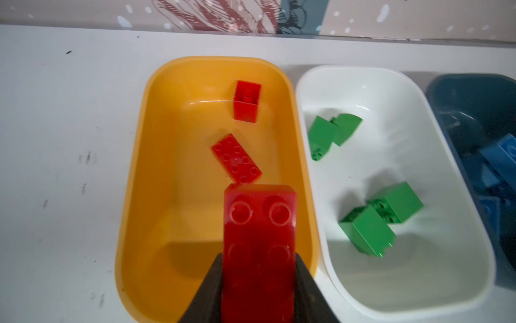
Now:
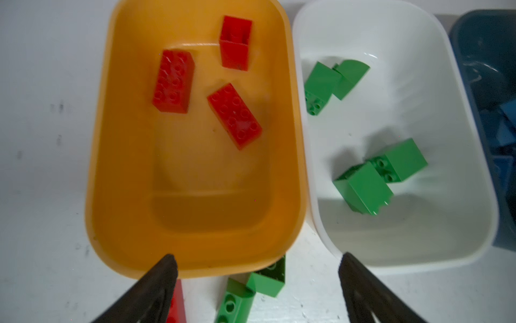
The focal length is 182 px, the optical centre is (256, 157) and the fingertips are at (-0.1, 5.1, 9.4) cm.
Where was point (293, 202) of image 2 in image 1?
[305, 246]
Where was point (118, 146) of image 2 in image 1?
[145, 197]
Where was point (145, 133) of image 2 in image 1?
[164, 180]
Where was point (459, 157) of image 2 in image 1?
[451, 199]
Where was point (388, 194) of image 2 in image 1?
[391, 235]
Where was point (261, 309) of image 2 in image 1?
out of view
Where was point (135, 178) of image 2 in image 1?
[155, 225]
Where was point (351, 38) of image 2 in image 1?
[345, 93]
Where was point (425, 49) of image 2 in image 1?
[408, 105]
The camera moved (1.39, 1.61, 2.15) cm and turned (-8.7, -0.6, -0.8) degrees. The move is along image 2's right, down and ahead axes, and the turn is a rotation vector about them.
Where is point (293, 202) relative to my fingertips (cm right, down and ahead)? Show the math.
In image 1: (305, 246)
Lens distortion: small, but non-square pixels can throw off triangulation
Depth by eye ≈ 15.5 cm
Right of the camera ≈ 3.2 cm
Down from the camera ≈ 3.5 cm
From the fingertips = (right, down, depth) - fingertips = (3.2, 3.5, 15.5) - (-0.1, 5.1, 9.4) = (3.3, -1.6, 6.1) cm
Between the fingers? no
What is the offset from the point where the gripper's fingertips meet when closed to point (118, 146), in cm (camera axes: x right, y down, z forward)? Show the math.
In image 1: (145, 197)
Lens distortion: small
With the camera's turn undone = (145, 197) rotated by (8.7, 0.6, 0.8) degrees = (150, 167)
Shift in x = 150 - 118 = 32 px
Pixels from centre = 150 - 256 = -106 px
Depth = (focal length * move right - pixels from centre * move ahead) / shift = (182 * 1.39 - (-106) * 2.15) / 32 = (252.98 - (-227.9)) / 32 = 480.88 / 32 = 15.0 cm
Right of the camera = (x - centre x) * depth / focal length = (118 - 256) * 15.0 / 182 = -11.4 cm
Down from the camera = (y - centre y) * depth / focal length = (146 - 157) * 15.0 / 182 = -0.9 cm
From the fingertips = (right, down, depth) - fingertips = (-11.4, -0.9, 15.0) - (-0.1, 5.1, 9.4) = (-11.3, -6.0, 5.6) cm
Between the fingers? no
